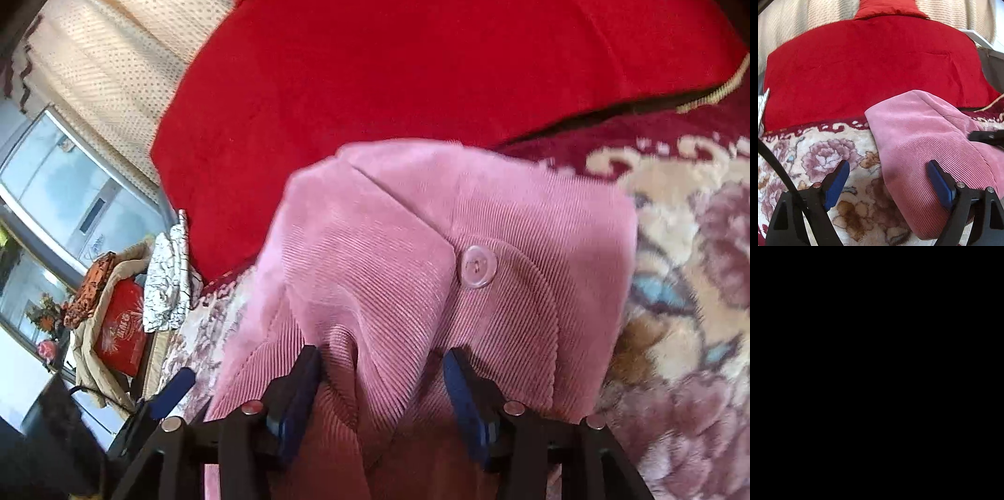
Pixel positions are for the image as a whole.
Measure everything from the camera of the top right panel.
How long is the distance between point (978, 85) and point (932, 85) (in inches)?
12.54

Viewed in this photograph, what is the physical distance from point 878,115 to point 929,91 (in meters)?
0.28

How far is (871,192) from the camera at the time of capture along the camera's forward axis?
0.563 feet

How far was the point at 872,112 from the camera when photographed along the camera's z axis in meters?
0.26

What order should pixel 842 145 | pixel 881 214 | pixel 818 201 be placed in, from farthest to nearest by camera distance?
pixel 842 145
pixel 881 214
pixel 818 201

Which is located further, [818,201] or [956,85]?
[956,85]

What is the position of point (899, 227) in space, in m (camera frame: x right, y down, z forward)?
(0.024, 0.147, 0.113)

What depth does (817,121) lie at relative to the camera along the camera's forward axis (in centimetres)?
38.2

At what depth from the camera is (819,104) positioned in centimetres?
40.2

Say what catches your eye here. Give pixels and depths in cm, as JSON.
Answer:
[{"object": "floral blanket", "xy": [822, 155], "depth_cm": 23.5}, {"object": "pink corduroy garment", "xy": [926, 135], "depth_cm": 14.4}, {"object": "red cushion", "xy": [869, 66], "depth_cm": 41.7}]

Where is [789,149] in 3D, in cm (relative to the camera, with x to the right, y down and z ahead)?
(-26.5, 7.1, 25.2)

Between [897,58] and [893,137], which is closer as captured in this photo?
[893,137]

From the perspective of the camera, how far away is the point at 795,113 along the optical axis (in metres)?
0.39

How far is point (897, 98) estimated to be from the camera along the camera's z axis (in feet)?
0.78

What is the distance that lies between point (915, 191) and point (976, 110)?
0.54m

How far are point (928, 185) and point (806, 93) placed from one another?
506mm

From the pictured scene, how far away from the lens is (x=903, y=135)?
16.8 cm

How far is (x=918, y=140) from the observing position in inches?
5.70
